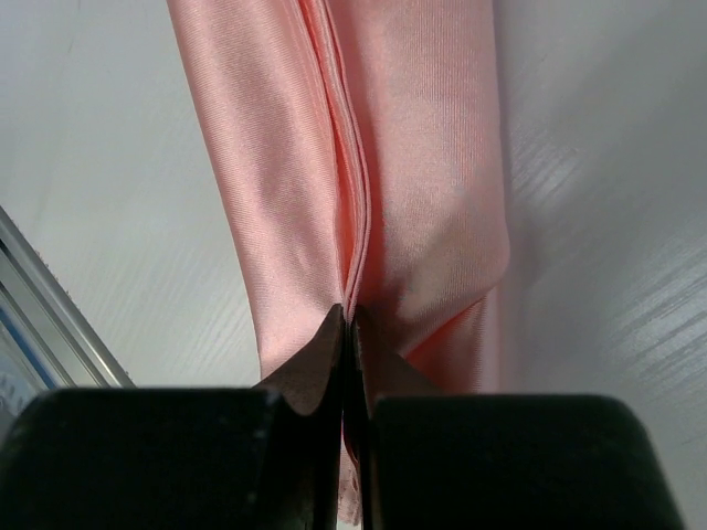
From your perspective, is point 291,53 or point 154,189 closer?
point 291,53

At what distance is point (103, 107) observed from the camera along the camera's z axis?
0.196 metres

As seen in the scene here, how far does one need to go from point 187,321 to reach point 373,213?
0.116 metres

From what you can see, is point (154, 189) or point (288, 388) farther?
point (154, 189)

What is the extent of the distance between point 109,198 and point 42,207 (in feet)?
0.206

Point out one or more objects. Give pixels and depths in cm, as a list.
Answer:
- case [425, 166]: 12.3 cm

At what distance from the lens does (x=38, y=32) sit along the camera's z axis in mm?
206

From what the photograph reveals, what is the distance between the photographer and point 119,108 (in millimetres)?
191

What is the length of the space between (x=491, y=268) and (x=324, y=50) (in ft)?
0.262

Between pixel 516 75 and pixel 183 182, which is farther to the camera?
pixel 183 182

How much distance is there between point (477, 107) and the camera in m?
0.116

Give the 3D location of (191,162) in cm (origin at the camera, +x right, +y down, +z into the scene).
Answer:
(-6.7, -4.2, 17.7)

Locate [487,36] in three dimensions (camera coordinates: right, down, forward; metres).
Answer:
(0.035, -0.060, 0.113)

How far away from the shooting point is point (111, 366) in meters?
0.241

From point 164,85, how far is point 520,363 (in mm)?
170

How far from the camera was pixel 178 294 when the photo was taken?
19.9 centimetres

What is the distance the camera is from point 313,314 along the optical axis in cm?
15.2

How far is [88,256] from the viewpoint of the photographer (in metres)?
0.228
